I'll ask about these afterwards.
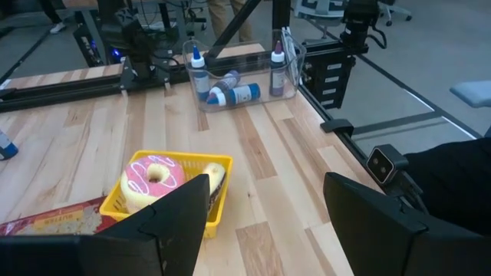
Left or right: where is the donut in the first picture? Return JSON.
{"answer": "left"}
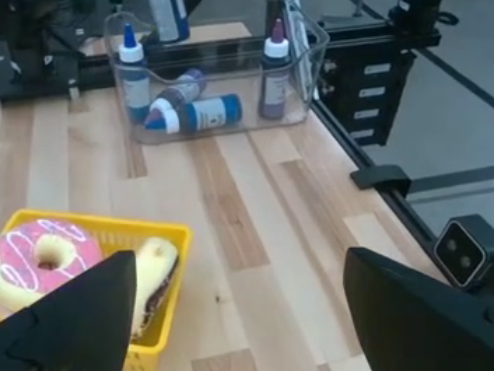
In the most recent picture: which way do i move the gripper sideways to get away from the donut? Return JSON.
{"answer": "right"}
